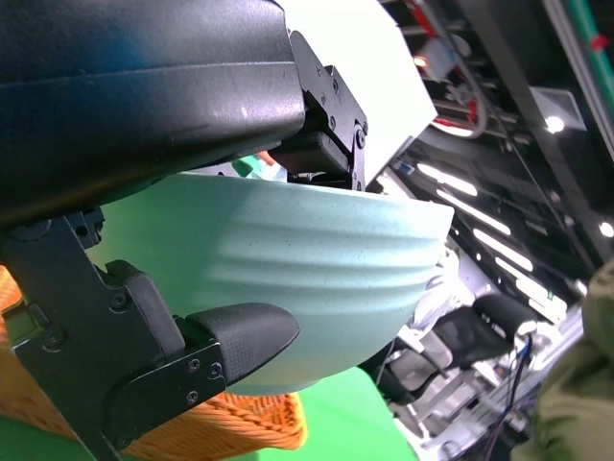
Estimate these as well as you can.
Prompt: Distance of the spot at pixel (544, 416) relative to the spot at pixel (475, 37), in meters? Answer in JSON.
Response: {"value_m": 4.208}

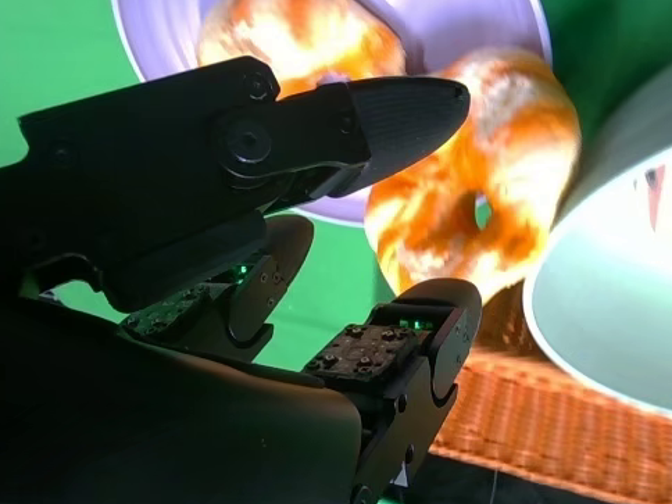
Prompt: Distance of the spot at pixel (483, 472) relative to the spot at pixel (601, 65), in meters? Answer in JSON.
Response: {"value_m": 0.786}

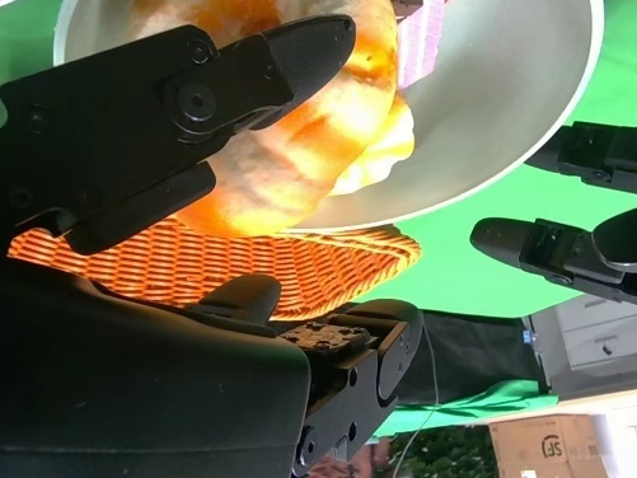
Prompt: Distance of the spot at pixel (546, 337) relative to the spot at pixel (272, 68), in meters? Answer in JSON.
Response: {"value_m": 2.165}

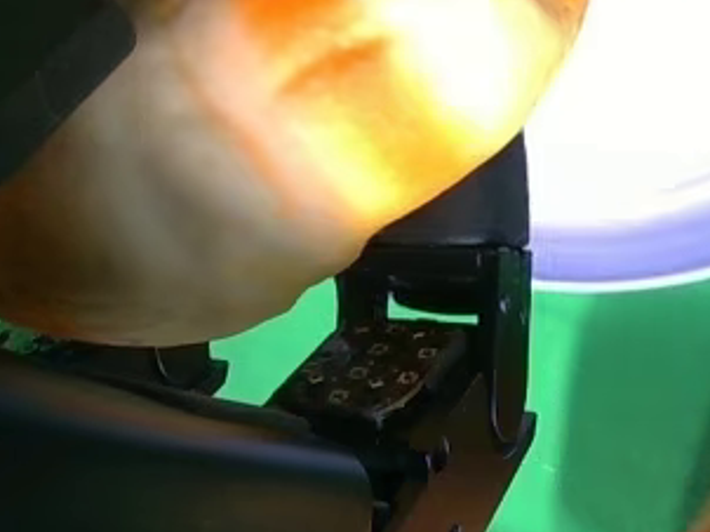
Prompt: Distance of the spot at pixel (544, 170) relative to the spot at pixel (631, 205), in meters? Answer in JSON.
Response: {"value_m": 0.024}

